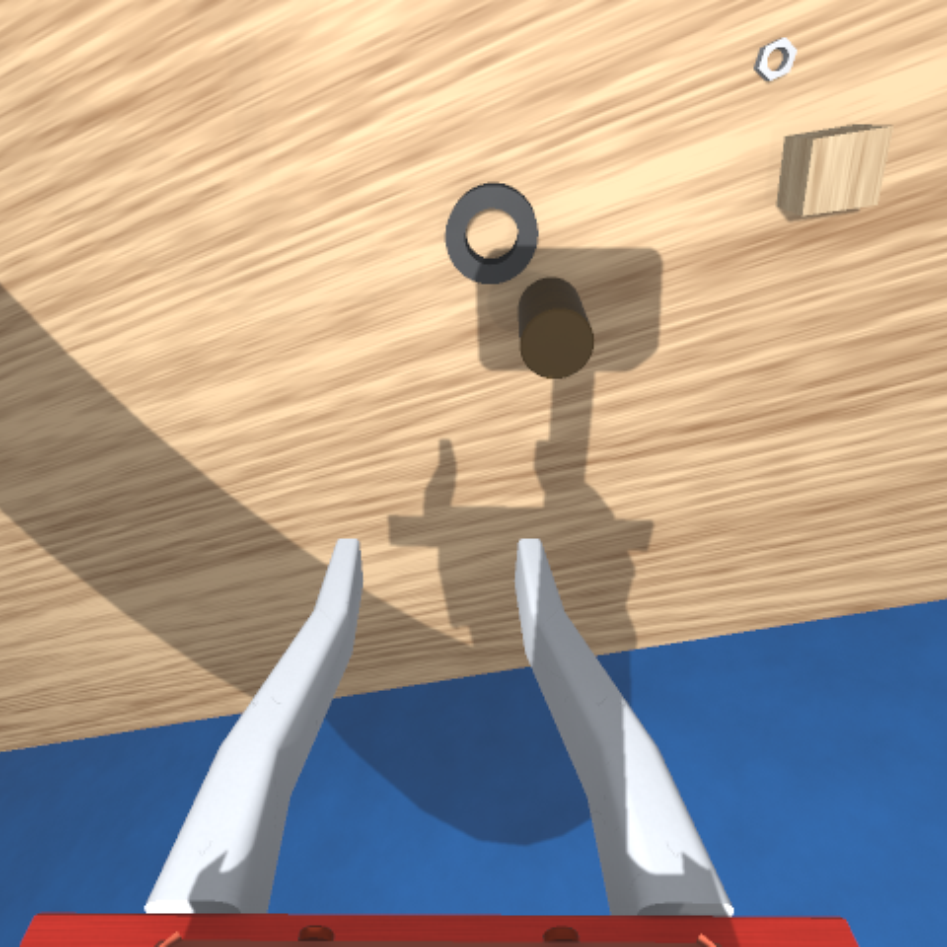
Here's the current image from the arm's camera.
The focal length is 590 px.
the block seen at (x=833, y=168) approach depth from the gripper tips: 0.216 metres
axial distance tip to the cylinder seen at (x=553, y=328): 0.190 metres
hand lateral shift for the cylinder seen at (x=553, y=328): right: 0.063 metres
the nut seen at (x=786, y=60) separation from fingertips: 0.332 metres
the roll of tape seen at (x=508, y=259) sideways correction: right: 0.042 metres
lateral correction for the block seen at (x=833, y=168): right: 0.203 metres
the roll of tape seen at (x=508, y=259) forward offset from the fingertips along the approach axis: 0.247 metres
sideways move to the surface at (x=606, y=4): right: 0.087 metres
